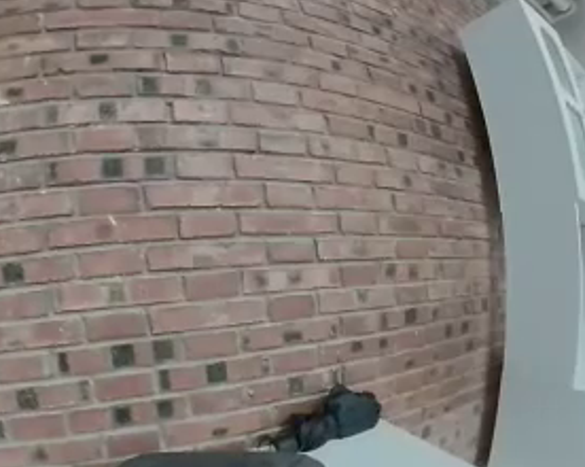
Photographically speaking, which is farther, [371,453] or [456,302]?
[456,302]

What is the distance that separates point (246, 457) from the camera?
0.328 meters

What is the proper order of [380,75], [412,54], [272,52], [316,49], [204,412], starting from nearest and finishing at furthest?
[204,412], [272,52], [316,49], [380,75], [412,54]

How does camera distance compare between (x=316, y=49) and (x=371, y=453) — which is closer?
(x=371, y=453)

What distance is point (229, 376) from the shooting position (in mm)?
582

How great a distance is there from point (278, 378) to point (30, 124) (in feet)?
2.346

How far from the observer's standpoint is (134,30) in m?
0.612

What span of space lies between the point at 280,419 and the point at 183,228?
456 mm

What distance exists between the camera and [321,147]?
0.780 m

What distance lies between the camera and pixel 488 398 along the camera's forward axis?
40.74 inches

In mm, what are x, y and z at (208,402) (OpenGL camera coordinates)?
(-154, -327, -551)

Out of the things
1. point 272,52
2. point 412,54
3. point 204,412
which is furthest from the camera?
point 412,54

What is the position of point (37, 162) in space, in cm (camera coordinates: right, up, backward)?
(-44.3, 15.8, -47.3)

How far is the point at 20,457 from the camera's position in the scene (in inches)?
13.59

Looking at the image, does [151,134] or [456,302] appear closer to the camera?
[151,134]

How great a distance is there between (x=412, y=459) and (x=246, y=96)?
2.640 feet

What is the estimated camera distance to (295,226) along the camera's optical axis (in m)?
0.710

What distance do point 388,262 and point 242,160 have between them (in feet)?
1.427

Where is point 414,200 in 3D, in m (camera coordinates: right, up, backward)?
(0.331, 0.095, -0.914)

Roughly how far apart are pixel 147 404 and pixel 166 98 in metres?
0.609

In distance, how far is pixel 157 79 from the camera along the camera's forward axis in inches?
24.28

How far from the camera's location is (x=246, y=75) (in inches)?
28.30

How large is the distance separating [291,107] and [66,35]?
50.5 centimetres
